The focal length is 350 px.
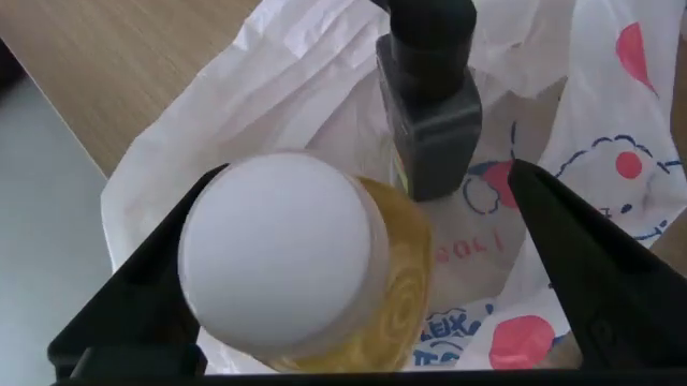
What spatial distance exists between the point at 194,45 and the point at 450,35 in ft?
0.898

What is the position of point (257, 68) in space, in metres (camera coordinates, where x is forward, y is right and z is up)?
(0.265, -0.065, 0.093)

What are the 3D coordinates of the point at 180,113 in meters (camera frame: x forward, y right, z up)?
(0.253, -0.117, 0.057)

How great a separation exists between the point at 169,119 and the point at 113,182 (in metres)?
0.059

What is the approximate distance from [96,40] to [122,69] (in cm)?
5.8

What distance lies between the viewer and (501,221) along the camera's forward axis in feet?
0.702

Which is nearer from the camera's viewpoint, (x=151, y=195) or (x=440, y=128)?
(x=440, y=128)

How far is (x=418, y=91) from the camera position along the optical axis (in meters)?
0.151

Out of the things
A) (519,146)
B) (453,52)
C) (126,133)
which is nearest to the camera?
(453,52)

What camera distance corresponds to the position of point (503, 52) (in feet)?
0.732

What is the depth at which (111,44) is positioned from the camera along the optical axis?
341 mm

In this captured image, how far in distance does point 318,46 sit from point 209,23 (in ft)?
0.449

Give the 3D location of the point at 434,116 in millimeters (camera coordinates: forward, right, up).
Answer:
(155, 40, 33)

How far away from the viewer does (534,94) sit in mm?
224

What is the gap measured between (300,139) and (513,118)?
5.85 inches

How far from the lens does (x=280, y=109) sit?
0.268 metres

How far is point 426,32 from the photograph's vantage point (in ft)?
0.421

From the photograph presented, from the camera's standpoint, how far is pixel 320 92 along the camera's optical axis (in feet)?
0.878

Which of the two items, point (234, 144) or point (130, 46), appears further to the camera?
point (130, 46)

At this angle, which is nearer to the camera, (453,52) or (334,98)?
(453,52)

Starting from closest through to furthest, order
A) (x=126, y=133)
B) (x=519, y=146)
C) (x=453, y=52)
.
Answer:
(x=453, y=52) → (x=519, y=146) → (x=126, y=133)

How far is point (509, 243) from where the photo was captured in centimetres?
20.7

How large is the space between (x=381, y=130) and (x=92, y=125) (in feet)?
0.834
